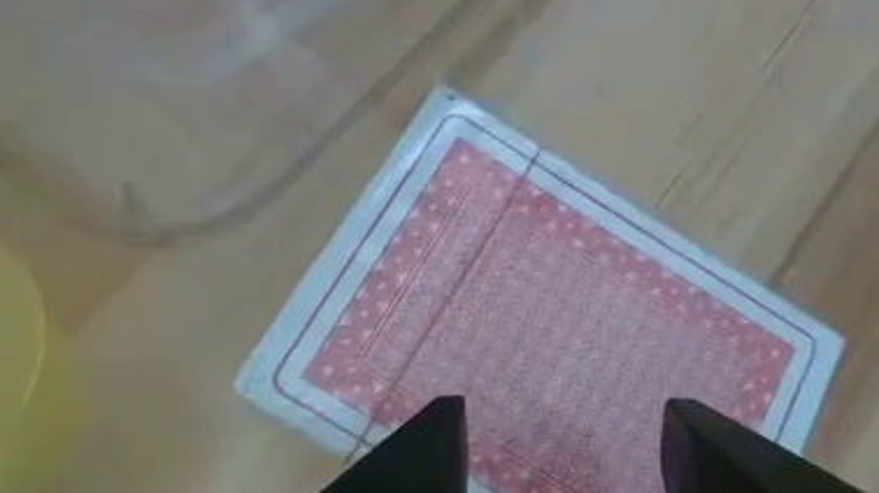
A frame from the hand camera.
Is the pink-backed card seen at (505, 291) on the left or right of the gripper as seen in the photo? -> Left
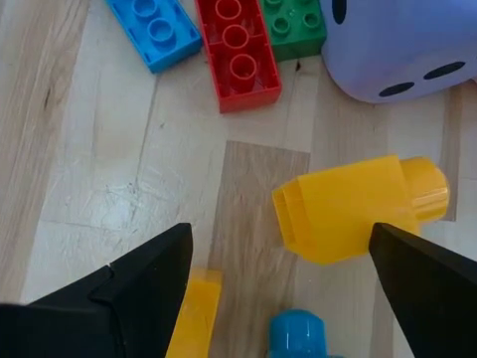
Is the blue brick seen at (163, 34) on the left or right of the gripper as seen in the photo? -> Left
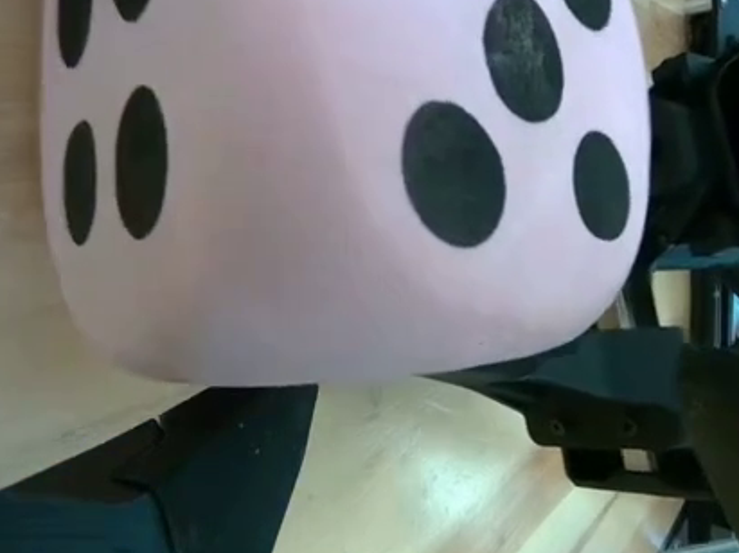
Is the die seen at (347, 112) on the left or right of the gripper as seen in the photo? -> Left
